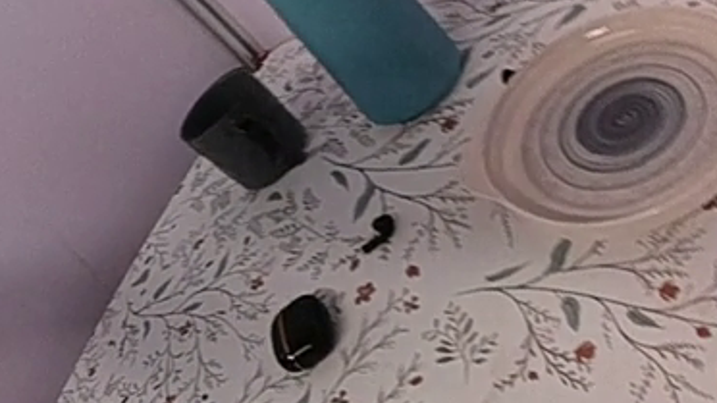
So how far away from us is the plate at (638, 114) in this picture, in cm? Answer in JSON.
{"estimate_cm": 37.7}
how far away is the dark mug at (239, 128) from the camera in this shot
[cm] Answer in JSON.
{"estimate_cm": 54.5}
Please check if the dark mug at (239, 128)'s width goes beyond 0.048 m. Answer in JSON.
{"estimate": true}
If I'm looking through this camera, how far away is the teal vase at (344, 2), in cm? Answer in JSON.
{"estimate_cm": 44.0}
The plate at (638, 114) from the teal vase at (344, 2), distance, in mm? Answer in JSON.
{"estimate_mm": 222}
